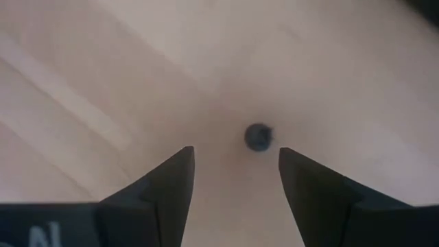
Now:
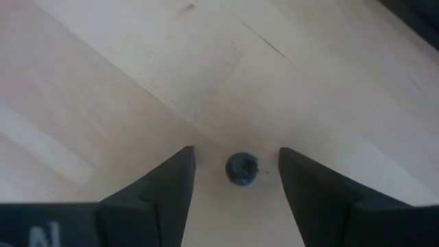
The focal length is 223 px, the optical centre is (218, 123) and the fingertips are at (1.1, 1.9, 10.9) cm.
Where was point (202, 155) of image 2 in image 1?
[226, 125]
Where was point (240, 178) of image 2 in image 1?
[256, 144]
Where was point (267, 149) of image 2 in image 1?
[280, 122]
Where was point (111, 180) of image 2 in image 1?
[147, 149]
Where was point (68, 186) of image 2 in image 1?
[111, 150]
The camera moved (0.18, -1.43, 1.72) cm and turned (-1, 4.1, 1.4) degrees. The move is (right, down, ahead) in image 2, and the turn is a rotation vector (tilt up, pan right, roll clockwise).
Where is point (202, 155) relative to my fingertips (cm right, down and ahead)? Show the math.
Same point in image 1: (226, 125)
Lens distortion: small
Corrected for the turn = (226, 125) rotated by (1, -4.1, -1.4) degrees = (210, 121)
Disparity in y = 121 - 155 = -34 px
Pixels from centre = 121 - 123 = -2 px
Depth = (focal length × move down - pixels from centre × move ahead) / disparity = (223 × (-1.43) - (-2) × 1.72) / (-34) = (-318.89 - (-3.44)) / (-34) = -315.45 / (-34) = 9.3 cm
Right of the camera = (x - centre x) × depth / focal length = (202 - 218) × 9.3 / 223 = -0.7 cm
Down from the camera = (y - centre y) × depth / focal length = (155 - 123) × 9.3 / 223 = 1.3 cm
From the fingertips = (right, down, depth) - fingertips = (-0.7, 1.3, 9.3) - (1.1, 1.9, 10.9) = (-1.8, -0.6, -1.6) cm
Would the fingertips close on that exact spot? maybe
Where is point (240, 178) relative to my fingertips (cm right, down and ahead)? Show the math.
Same point in image 1: (256, 144)
Lens distortion: small
Corrected for the turn = (256, 144) rotated by (1, -4.1, -1.4) degrees = (240, 139)
Disparity in y = 139 - 178 = -39 px
Pixels from centre = 139 - 123 = 16 px
Depth = (focal length × move down - pixels from centre × move ahead) / disparity = (223 × (-1.43) - 16 × 1.72) / (-39) = (-318.89 - 27.52) / (-39) = -346.41 / (-39) = 8.9 cm
Right of the camera = (x - centre x) × depth / focal length = (240 - 218) × 8.9 / 223 = 0.9 cm
Down from the camera = (y - centre y) × depth / focal length = (178 - 123) × 8.9 / 223 = 2.2 cm
From the fingertips = (right, down, depth) - fingertips = (0.9, 2.2, 8.9) - (1.1, 1.9, 10.9) = (-0.2, 0.3, -2.0) cm
Would the fingertips close on that exact spot? yes
